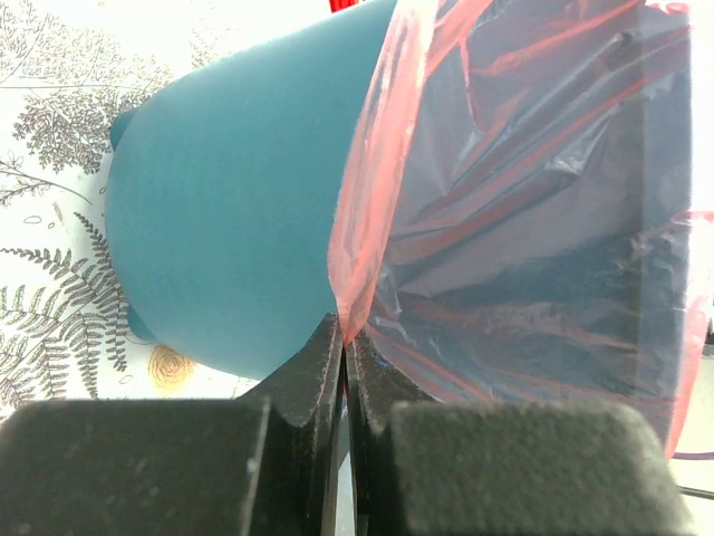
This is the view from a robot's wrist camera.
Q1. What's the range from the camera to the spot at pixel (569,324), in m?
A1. About 0.121 m from the camera.

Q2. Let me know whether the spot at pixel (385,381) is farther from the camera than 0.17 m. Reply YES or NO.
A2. NO

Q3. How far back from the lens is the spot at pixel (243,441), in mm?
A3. Roughly 32 mm.

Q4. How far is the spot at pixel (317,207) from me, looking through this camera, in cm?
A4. Roughly 15.9 cm from the viewpoint.

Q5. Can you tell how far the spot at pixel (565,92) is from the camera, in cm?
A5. Looks like 11.3 cm.

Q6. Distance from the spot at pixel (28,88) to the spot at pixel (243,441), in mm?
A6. Approximately 271 mm.

